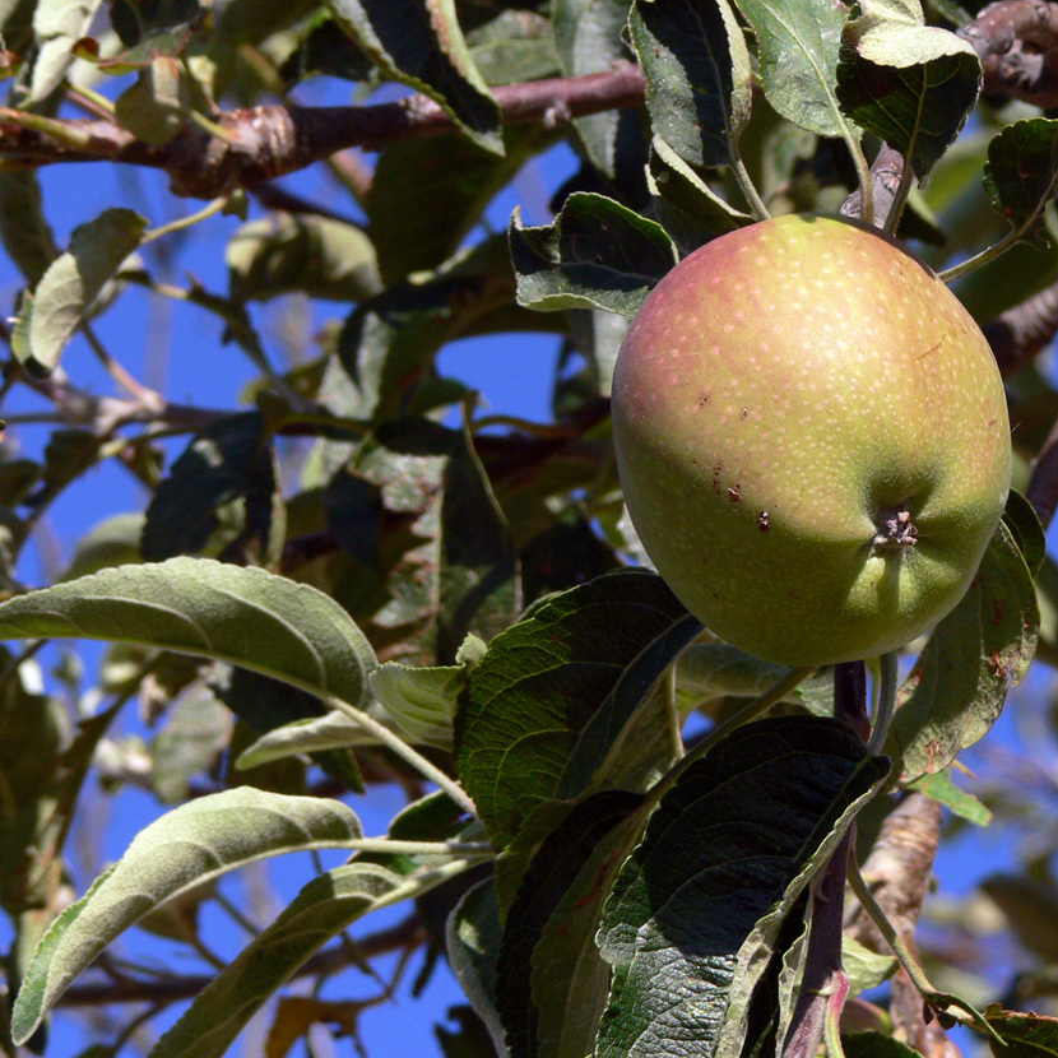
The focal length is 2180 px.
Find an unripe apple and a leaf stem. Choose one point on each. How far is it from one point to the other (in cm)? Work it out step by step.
Unripe apple: at (811, 440), depth ≈ 30.6 cm
Leaf stem: at (407, 753), depth ≈ 38.7 cm
Offset across the image ≈ 8.6 cm
Depth offset = 38.7 - 30.6 = 8.1 cm
Distance = sqrt(offset across the image^2 + depth offset^2) = sqrt(8.6^2 + 8.1^2) = 11.8 cm
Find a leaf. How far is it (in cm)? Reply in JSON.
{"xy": [171, 875], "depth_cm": 36.0}
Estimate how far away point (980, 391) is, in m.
0.322
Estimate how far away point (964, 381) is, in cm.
31.9
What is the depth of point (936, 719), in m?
0.353
